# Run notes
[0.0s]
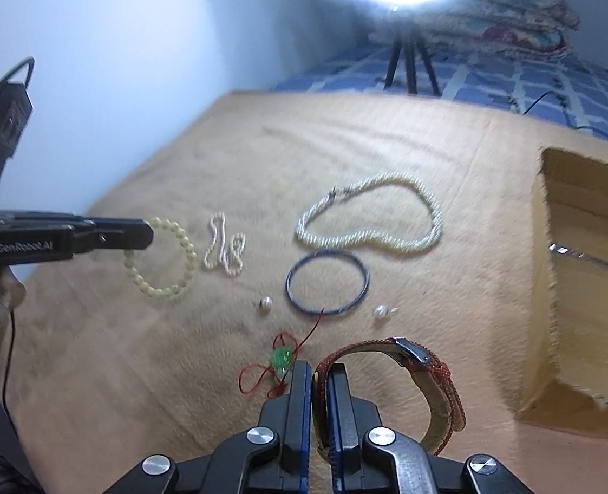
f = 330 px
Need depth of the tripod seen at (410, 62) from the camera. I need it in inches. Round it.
Somewhere near 20 inches.
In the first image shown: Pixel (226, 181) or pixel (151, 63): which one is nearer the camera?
I'd say pixel (226, 181).
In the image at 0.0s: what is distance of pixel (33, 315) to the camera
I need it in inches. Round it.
14 inches from the camera.
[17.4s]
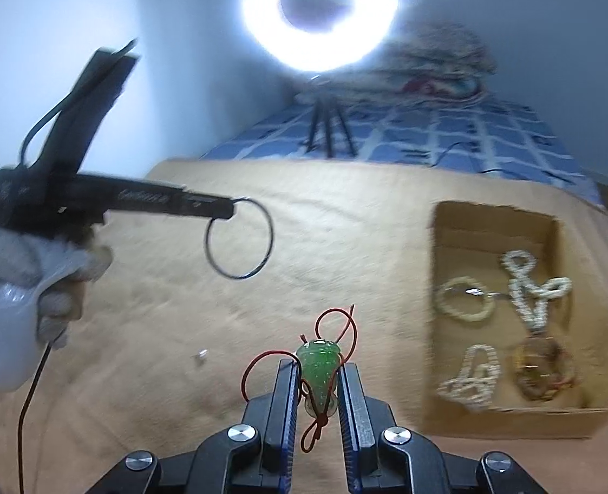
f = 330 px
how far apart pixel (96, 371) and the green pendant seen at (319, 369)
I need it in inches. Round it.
roughly 12 inches
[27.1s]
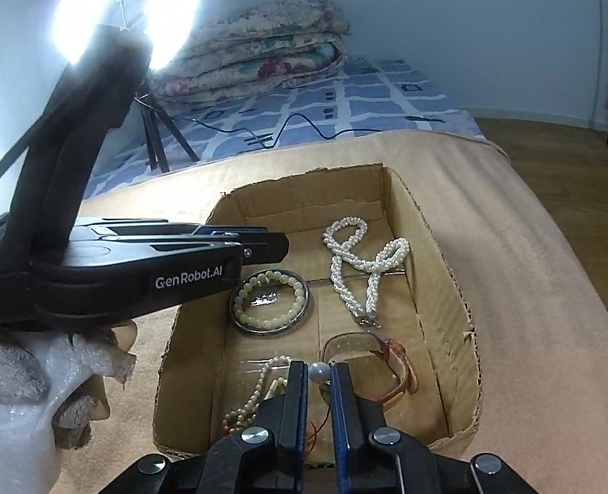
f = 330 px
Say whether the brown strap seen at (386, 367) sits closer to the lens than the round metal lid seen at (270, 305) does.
yes
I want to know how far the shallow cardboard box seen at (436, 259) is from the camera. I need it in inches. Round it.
Its depth is about 8 inches.
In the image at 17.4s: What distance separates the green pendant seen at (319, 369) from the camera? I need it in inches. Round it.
The green pendant seen at (319, 369) sits about 5 inches away.
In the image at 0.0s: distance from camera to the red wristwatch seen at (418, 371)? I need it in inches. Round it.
Looks like 4 inches.
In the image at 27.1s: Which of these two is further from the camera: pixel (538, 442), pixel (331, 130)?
Pixel (331, 130), it's more distant.
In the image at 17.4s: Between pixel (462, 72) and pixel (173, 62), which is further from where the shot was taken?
Farther: pixel (462, 72)
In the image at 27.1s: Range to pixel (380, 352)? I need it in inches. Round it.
The camera is 8 inches from pixel (380, 352).
